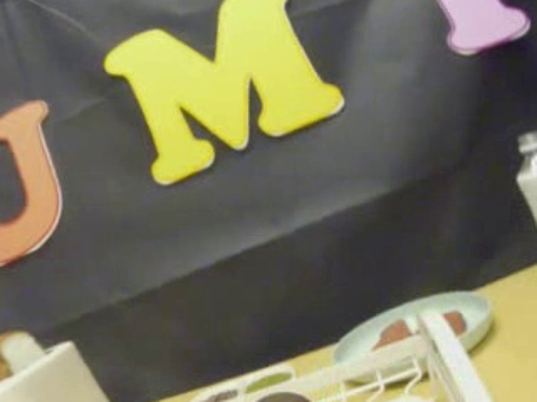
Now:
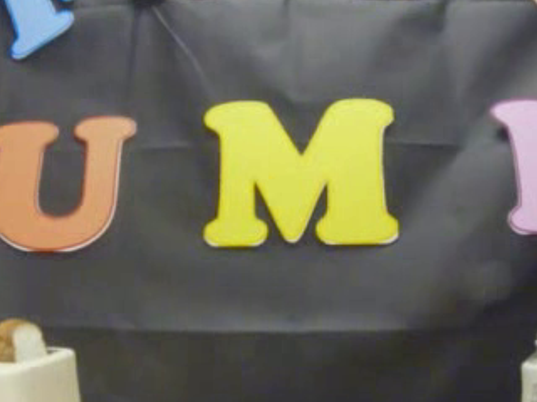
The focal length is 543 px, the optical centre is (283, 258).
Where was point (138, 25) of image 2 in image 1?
[7, 13]
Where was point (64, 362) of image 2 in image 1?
[63, 356]
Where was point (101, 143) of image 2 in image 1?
[21, 134]
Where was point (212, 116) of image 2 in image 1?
[112, 62]
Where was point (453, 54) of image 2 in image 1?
out of view
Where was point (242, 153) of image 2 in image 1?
[156, 84]
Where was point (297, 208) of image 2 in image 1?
[232, 113]
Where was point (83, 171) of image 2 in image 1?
[16, 168]
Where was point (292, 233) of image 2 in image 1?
[238, 139]
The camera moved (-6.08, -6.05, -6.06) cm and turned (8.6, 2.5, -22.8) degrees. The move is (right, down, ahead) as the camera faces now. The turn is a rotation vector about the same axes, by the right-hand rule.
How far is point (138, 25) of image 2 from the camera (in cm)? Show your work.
Same point in image 1: (7, 13)
Lens distortion: too large to triangulate
Depth by eye: about 100.3 cm
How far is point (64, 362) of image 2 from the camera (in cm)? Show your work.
Same point in image 1: (63, 356)
Lens distortion: too large to triangulate
Depth by eye: about 73.3 cm
